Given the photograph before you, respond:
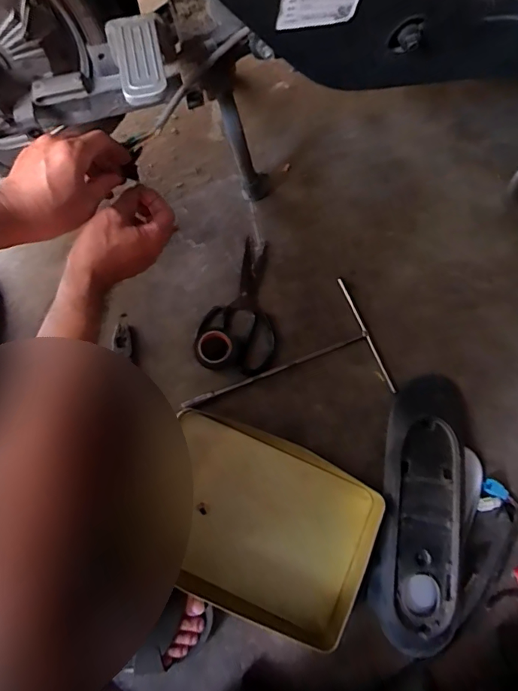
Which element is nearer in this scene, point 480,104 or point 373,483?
point 373,483

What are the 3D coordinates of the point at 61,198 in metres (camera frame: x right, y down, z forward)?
(-0.180, -0.133, 0.394)

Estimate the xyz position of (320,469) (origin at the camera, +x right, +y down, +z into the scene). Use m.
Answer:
(0.089, 0.181, 0.655)

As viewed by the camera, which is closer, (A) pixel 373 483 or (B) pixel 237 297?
(A) pixel 373 483

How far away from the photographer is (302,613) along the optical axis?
1.891ft

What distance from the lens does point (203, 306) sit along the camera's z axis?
704mm

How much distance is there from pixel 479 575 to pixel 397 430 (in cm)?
23.1

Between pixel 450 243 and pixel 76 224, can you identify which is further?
pixel 450 243

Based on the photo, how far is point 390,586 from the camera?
609mm

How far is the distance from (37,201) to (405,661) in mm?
723

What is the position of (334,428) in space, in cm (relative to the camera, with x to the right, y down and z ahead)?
(11.1, 12.4, 67.0)

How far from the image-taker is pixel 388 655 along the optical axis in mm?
611

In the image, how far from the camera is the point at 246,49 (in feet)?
1.703

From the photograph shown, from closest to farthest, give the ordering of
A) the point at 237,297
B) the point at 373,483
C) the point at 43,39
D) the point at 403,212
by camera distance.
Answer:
the point at 43,39, the point at 373,483, the point at 237,297, the point at 403,212

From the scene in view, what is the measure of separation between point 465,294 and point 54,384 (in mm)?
663

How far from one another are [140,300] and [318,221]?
1.070ft

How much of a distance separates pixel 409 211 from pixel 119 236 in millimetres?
549

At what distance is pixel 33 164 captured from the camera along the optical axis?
38.5 cm

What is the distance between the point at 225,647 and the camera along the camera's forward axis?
0.600 metres

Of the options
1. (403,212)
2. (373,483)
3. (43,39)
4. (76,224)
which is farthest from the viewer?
(403,212)

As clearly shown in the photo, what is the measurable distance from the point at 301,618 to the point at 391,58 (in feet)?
2.287

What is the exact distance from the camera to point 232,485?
2.086ft

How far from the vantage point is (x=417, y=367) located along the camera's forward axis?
721mm
